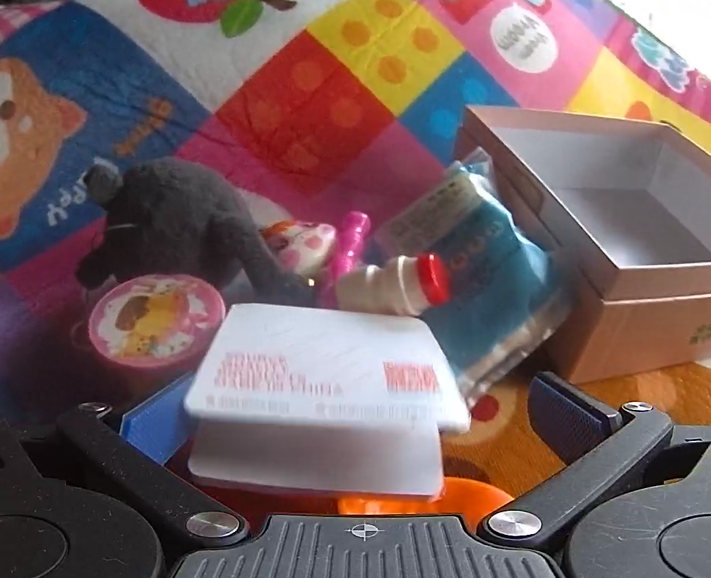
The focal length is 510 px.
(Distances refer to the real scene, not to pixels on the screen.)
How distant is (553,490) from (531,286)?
14.6 centimetres

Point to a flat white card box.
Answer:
(323, 381)

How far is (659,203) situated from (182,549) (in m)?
0.448

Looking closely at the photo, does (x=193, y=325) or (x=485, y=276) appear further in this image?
(x=485, y=276)

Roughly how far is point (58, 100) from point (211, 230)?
0.232 metres

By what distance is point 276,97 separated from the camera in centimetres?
35.6

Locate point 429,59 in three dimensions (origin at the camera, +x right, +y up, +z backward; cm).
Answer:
(6.0, 18.6, -38.5)

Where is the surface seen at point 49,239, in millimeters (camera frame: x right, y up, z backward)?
(-206, 30, -301)

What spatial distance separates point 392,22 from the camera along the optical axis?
375 millimetres

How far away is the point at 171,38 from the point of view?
338 millimetres

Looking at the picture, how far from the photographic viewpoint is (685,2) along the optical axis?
5.745 feet

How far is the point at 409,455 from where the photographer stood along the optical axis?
5.70 inches

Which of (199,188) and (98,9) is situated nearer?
(199,188)

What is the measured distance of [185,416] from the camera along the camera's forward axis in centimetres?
12.6

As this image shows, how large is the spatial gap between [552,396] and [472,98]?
333mm

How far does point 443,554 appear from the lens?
58 mm

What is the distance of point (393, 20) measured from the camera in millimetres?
375

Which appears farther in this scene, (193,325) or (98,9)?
(98,9)
